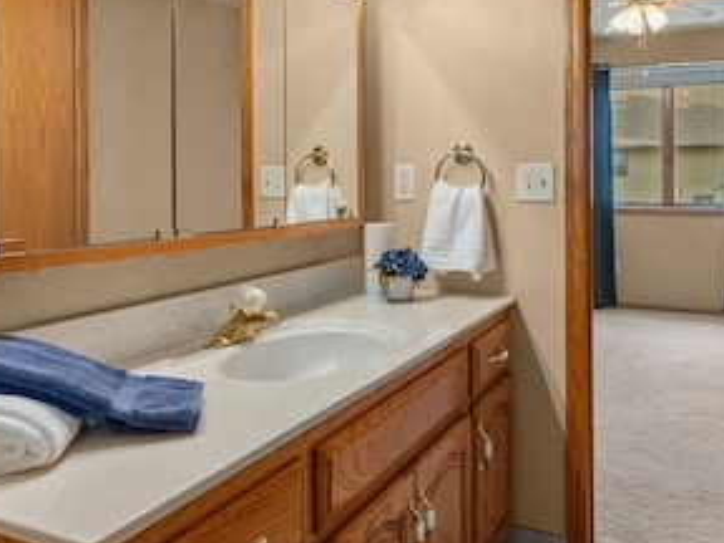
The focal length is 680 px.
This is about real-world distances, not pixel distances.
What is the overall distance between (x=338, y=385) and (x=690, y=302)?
17.5 ft

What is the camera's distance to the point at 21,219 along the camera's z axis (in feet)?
3.86

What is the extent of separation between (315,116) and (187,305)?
0.71m

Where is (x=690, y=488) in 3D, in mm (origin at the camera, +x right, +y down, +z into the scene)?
(1259, 816, 2594)

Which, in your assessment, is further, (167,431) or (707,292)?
(707,292)

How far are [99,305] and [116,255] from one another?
4.4 inches

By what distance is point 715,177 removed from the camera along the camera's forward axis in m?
5.63

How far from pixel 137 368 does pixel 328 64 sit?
1074 mm

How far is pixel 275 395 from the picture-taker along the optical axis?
1186mm

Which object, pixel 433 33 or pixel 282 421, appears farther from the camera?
pixel 433 33

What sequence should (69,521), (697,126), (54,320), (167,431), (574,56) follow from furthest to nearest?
(697,126) → (574,56) → (54,320) → (167,431) → (69,521)

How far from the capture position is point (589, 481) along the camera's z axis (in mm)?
2070

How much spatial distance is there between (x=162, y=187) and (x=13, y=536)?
0.84m

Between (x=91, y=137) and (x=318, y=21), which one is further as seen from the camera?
(x=318, y=21)

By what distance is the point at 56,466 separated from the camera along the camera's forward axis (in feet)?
3.04

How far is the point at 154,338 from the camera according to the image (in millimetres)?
1492

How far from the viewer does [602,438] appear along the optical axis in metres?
3.12

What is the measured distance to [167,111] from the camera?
1.50 meters

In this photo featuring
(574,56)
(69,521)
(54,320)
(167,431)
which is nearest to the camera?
(69,521)

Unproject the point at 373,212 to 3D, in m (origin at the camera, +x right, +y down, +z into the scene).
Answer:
(0.05, -0.21, 2.26)

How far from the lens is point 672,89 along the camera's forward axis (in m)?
5.62

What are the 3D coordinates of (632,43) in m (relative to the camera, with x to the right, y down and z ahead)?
(2.31, -1.95, 5.44)

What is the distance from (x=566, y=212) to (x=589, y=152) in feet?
0.63
